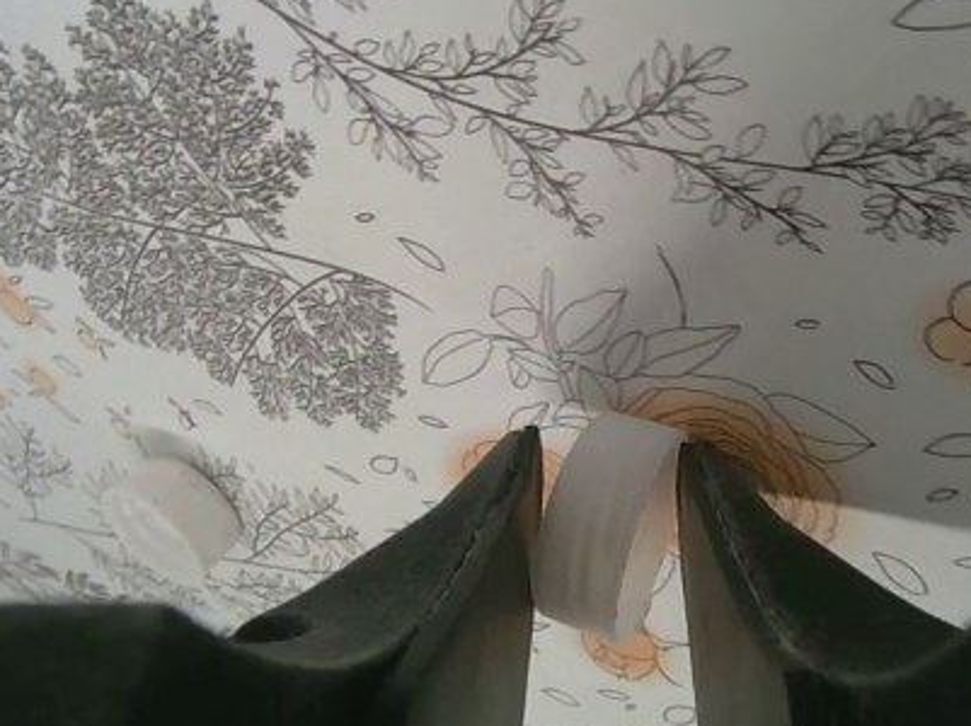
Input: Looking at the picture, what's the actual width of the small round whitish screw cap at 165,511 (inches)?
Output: approximately 1 inch
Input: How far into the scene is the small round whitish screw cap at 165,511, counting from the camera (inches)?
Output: approximately 9 inches
